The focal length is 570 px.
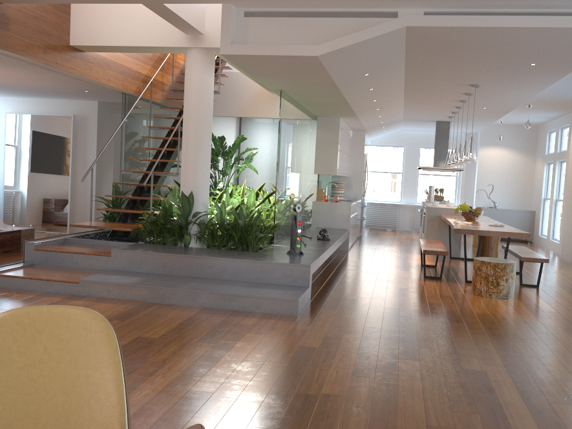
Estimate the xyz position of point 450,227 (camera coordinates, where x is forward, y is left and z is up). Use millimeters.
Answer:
(9434, -2720, -209)

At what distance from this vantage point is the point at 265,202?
8001 mm

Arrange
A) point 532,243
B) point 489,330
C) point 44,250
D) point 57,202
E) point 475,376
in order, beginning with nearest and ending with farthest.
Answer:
point 475,376
point 489,330
point 44,250
point 57,202
point 532,243

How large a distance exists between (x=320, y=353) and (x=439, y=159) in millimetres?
8597

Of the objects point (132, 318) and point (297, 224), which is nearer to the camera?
point (132, 318)

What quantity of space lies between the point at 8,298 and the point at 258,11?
11.2 feet

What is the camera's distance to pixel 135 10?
21.1 ft

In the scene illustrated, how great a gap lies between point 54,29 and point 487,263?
17.7 ft

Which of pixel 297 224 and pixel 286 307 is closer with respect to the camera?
pixel 286 307

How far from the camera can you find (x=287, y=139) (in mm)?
7527

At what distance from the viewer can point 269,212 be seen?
7856mm

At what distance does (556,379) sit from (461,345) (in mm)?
803

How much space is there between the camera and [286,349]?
4049 mm

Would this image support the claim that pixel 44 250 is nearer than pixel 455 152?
Yes

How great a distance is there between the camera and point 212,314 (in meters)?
4.93

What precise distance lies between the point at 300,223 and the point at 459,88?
10.5 feet

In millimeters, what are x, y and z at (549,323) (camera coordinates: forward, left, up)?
(5219, -2421, -1002)

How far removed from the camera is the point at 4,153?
34.0 feet

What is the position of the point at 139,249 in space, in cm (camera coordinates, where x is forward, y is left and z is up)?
(602, 153, -37)

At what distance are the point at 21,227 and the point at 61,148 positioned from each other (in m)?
2.33

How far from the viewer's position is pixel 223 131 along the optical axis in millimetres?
10842

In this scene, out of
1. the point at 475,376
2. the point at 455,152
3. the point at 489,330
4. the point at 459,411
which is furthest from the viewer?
the point at 455,152

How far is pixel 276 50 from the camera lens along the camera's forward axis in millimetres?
5010
